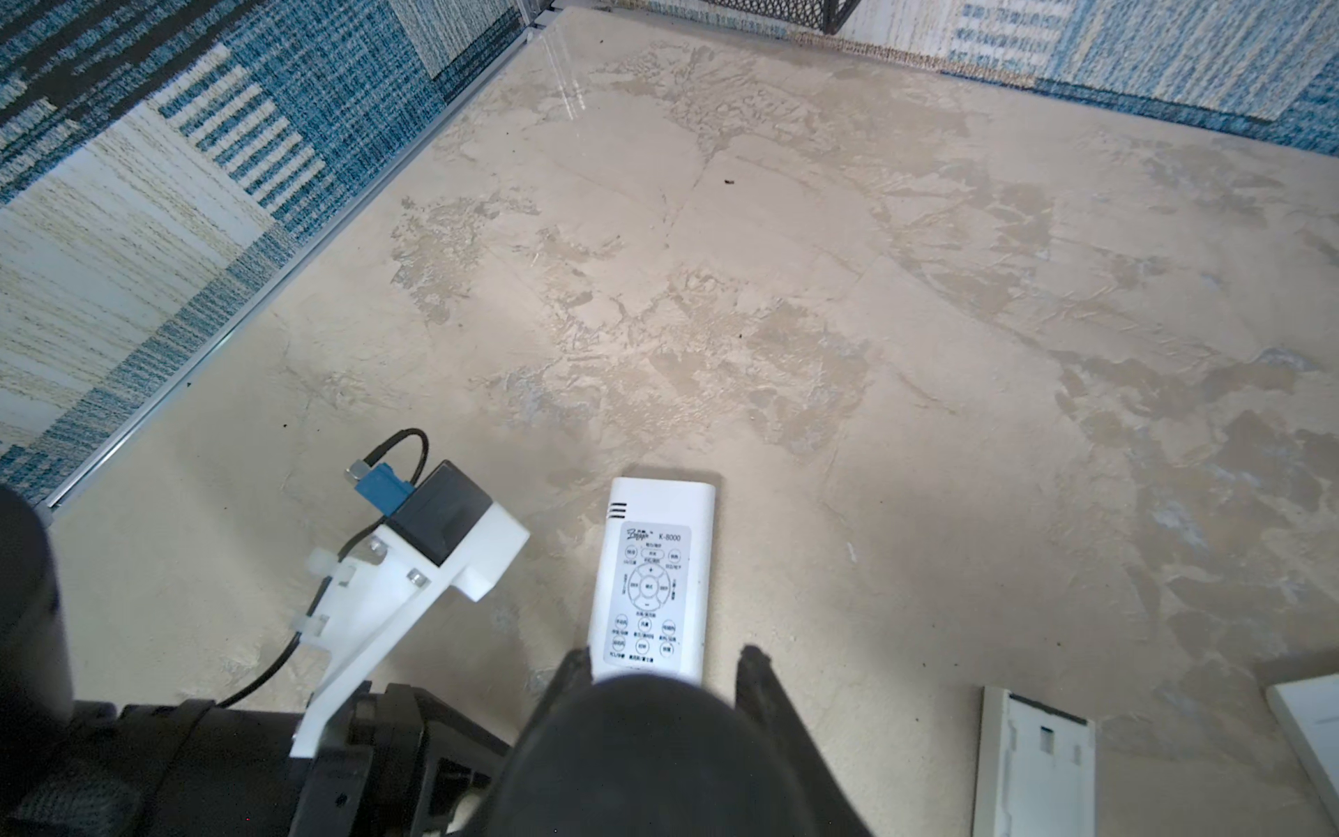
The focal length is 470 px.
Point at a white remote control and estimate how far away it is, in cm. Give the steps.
Position in the image: (648, 614)
Endpoints: (597, 577), (708, 585)
Size in pixels = sqrt((708 - 597)^2 + (585 - 577)^2) = 111 px
Real size: about 5.4 cm
Distance = focal length * real size / size in pixels = 470 * 5.4 / 111 = 22.9 cm
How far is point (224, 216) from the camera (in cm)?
41.1
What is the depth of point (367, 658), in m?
0.151
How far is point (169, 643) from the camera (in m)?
0.274
